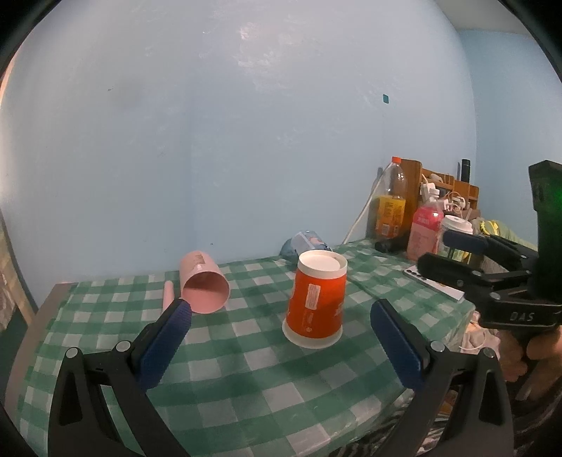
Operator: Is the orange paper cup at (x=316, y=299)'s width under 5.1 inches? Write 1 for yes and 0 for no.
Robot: 1
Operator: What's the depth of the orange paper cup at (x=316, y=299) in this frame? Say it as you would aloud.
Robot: nine inches
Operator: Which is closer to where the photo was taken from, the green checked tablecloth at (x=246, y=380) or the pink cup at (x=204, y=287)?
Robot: the green checked tablecloth
